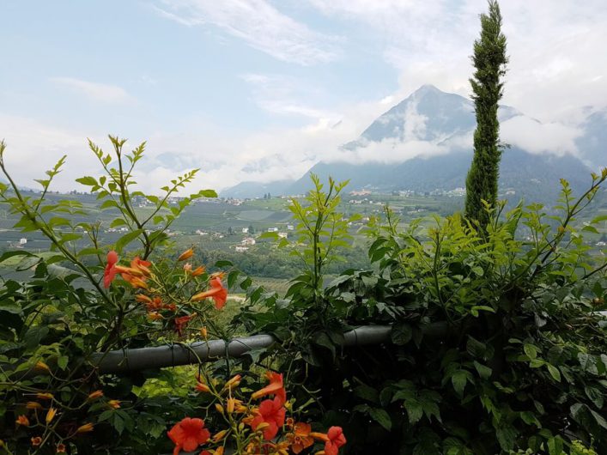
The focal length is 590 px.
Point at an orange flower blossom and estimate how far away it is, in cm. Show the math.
Pixel: (270, 417)
Opposite edges: (264, 438), (276, 397)
Size in pixels = sqrt((276 - 264)^2 + (438 - 397)^2) = 43 px
True size: about 6.5 cm
Distance = focal length * true size / size in pixels = 590 * 6.5 / 43 = 89.2 cm
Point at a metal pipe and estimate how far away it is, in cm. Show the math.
Pixel: (212, 351)
Opposite edges: (94, 364), (390, 330)
Size in pixels = sqrt((390 - 94)^2 + (364 - 330)^2) = 298 px
True size: about 52.0 cm
Distance = focal length * true size / size in pixels = 590 * 52.0 / 298 = 103.0 cm
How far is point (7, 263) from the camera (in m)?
1.00
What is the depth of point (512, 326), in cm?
122.3
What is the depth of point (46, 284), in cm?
99.3
